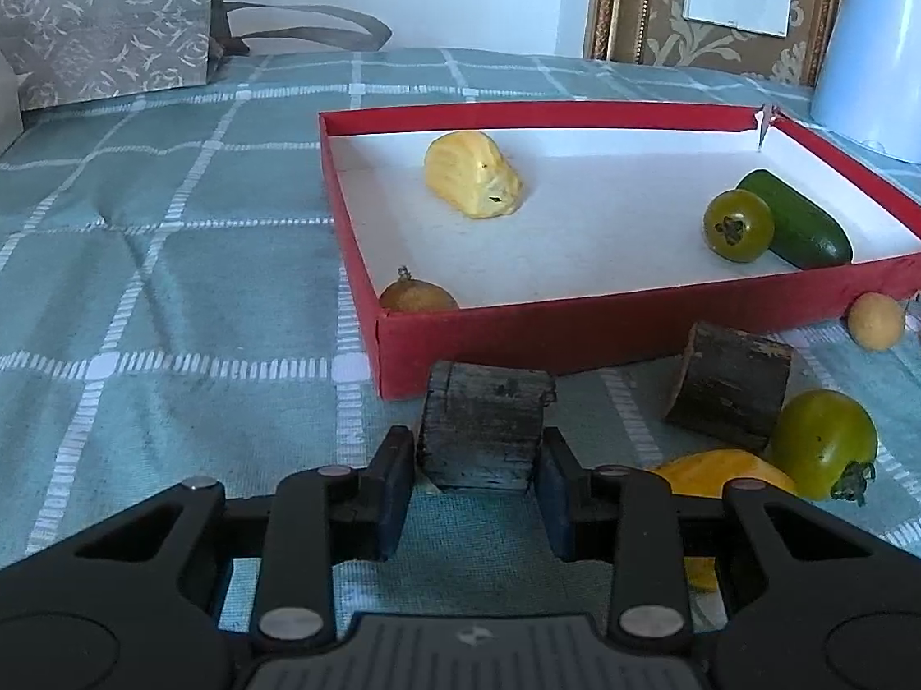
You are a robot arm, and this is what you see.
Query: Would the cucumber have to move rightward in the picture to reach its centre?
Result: no
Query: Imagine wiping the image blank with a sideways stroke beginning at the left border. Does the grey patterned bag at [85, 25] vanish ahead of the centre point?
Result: yes
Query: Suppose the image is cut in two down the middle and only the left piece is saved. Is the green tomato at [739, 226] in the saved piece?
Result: no
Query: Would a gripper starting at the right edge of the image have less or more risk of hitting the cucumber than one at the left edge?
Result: more
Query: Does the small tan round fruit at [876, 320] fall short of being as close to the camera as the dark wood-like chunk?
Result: yes
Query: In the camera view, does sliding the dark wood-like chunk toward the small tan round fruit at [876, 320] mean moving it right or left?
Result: right
